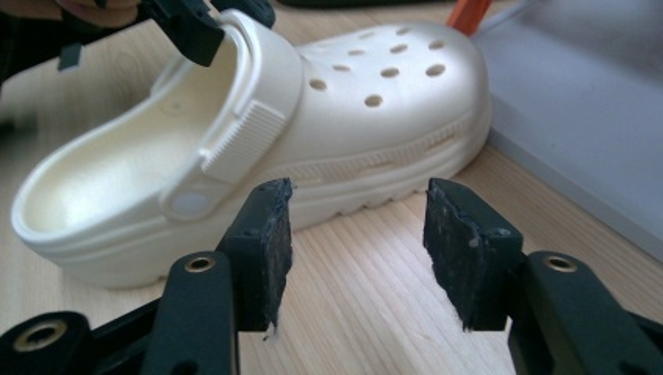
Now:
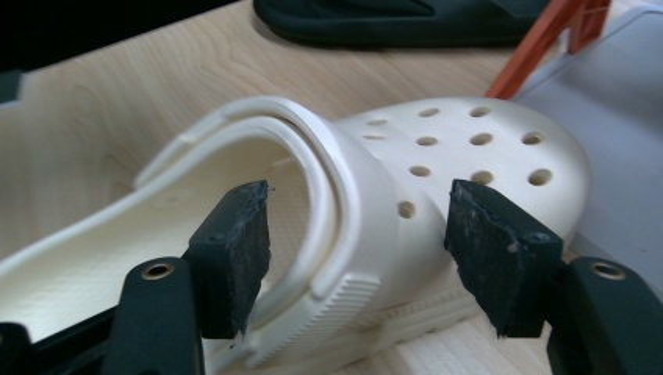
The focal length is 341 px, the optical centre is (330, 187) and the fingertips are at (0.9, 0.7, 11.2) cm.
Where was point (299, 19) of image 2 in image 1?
out of view
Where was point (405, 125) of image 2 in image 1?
[344, 45]
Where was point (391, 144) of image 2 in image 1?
[329, 56]
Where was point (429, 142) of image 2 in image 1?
[357, 52]
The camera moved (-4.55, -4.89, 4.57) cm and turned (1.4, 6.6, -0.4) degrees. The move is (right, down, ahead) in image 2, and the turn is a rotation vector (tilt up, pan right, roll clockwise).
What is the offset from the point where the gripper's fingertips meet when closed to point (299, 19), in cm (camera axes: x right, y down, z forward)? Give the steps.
In image 1: out of view, so can't triangulate
Depth by eye ≈ 28.7 cm
Right of the camera = (x − centre x) × depth ÷ focal length = (299 − 330) × 28.7 ÷ 341 = -2.6 cm
Down from the camera = (y − centre y) × depth ÷ focal length = (19 − 187) × 28.7 ÷ 341 = -14.1 cm
Offset = (right, down, depth) − fingertips = (-2.6, -14.1, 28.7) − (0.9, 0.7, 11.2) = (-3.5, -14.8, 17.5) cm
If I closed now, would that point be between the fingertips? no
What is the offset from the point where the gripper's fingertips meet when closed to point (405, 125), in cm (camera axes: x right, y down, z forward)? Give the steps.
In image 1: (344, 45)
Lens distortion: small
Corrected for the turn = (344, 45) rotated by (-1.4, -6.6, 0.4) degrees = (306, 54)
Disparity in x = 306 − 405 = -99 px
Pixels from centre = 306 − 330 = -24 px
Depth = (focal length × move right − pixels from centre × move ahead) ÷ disparity = (341 × (-4.55) − (-24) × 4.57) ÷ (-99) = (-1551.55 − (-109.68)) ÷ (-99) = -1441.87 ÷ (-99) = 14.6 cm
Right of the camera = (x − centre x) × depth ÷ focal length = (405 − 330) × 14.6 ÷ 341 = 3.2 cm
Down from the camera = (y − centre y) × depth ÷ focal length = (125 − 187) × 14.6 ÷ 341 = -2.7 cm
Offset = (right, down, depth) − fingertips = (3.2, -2.7, 14.6) − (0.9, 0.7, 11.2) = (2.3, -3.4, 3.4) cm
If I closed now, would that point be between the fingertips? no
